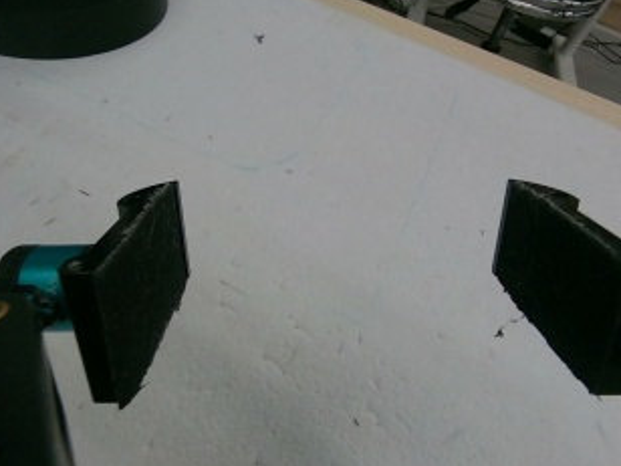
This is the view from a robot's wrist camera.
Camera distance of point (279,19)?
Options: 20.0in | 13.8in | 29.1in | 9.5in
13.8in

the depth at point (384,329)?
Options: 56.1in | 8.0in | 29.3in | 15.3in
8.0in

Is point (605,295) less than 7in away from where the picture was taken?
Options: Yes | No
Yes

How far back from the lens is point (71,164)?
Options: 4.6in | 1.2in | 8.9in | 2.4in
8.9in

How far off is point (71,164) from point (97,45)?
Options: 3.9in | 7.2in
3.9in

